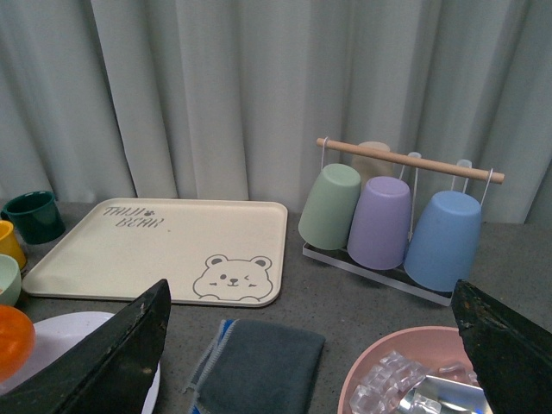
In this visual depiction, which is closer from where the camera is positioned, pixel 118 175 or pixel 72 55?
pixel 72 55

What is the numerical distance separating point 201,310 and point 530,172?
595mm

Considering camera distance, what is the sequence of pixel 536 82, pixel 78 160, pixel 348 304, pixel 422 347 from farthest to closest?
pixel 78 160 > pixel 536 82 > pixel 348 304 > pixel 422 347

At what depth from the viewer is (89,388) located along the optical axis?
2.48 inches

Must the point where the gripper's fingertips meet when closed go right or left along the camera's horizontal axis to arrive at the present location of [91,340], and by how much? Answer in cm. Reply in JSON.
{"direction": "left", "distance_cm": 4.7}

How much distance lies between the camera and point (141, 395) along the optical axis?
0.08 meters

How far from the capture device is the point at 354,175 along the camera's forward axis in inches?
17.95

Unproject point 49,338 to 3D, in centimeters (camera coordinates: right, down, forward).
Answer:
(-27.5, 15.5, 41.3)

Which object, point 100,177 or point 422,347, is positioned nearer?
point 422,347

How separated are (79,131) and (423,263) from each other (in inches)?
24.51

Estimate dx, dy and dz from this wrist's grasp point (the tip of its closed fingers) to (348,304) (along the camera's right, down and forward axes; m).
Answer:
(0.092, 0.106, 0.373)

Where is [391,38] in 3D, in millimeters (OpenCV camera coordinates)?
(174, -262, 517)

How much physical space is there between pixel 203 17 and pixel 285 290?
0.42 metres

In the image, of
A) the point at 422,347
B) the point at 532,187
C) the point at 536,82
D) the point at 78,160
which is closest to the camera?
the point at 422,347

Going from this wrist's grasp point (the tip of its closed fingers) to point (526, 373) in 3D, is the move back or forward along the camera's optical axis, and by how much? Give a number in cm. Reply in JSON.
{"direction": "back", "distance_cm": 2.6}

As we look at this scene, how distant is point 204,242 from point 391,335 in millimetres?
374

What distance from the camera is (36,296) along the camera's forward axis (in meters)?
0.50

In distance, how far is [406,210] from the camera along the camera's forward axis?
421 mm

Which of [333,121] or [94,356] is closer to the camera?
[94,356]

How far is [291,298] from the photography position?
48.3 centimetres

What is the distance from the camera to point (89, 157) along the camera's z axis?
0.67 m

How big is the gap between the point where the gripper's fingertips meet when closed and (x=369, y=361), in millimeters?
238

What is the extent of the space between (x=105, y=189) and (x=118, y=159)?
0.285 ft

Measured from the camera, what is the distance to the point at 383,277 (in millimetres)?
498

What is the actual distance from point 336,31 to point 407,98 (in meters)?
0.15

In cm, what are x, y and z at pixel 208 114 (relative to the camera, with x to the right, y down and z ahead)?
(-11.5, -16.4, 58.0)

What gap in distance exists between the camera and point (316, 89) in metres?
0.56
